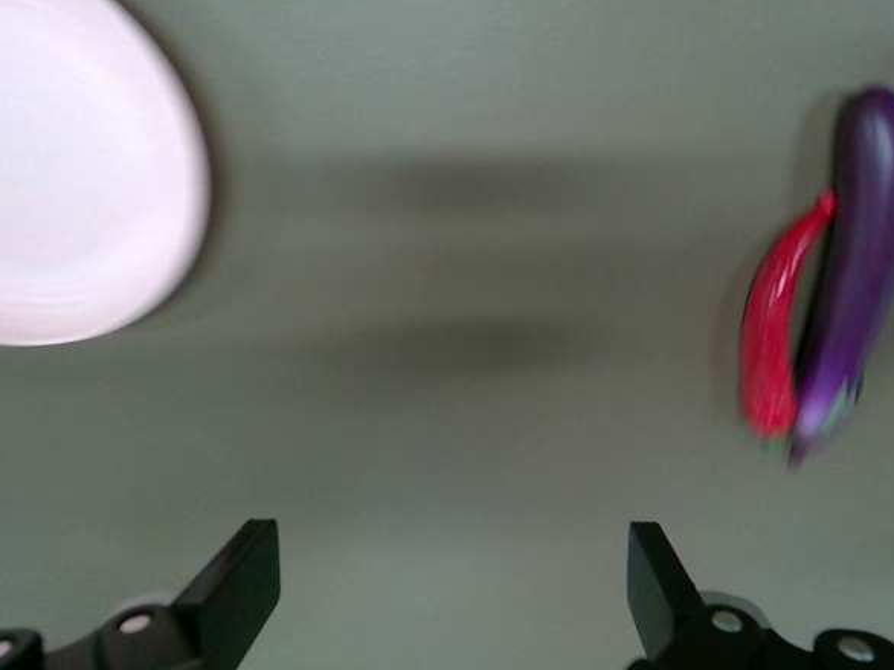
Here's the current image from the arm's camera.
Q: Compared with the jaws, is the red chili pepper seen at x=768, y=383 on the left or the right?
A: right
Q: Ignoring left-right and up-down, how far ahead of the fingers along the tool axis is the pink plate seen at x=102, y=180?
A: about 15.1 centimetres
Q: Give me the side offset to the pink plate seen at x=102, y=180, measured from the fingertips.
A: left by 19.3 centimetres
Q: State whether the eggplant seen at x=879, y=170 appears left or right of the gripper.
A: right
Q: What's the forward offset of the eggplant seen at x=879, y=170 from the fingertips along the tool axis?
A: about 16.7 centimetres
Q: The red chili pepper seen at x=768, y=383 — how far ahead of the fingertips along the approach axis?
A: about 22.0 centimetres
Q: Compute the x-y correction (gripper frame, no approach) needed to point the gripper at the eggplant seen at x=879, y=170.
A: right by 22.1 centimetres, up by 12.5 centimetres
